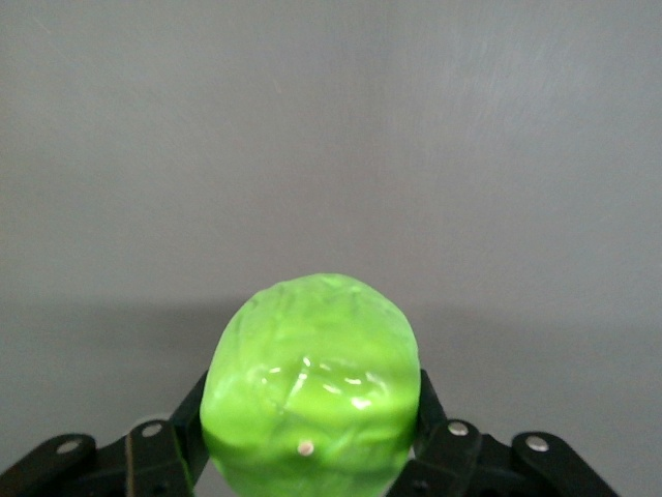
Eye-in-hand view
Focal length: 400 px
* **the green apple @ [310, 388] distance from viewpoint:** 10 centimetres
* **sensor-to-spot at pixel [563, 188] distance:** 27 centimetres
* **viewer distance to the spot at pixel [528, 415]:** 29 centimetres
* **depth at the spot at pixel [519, 357]:** 28 centimetres
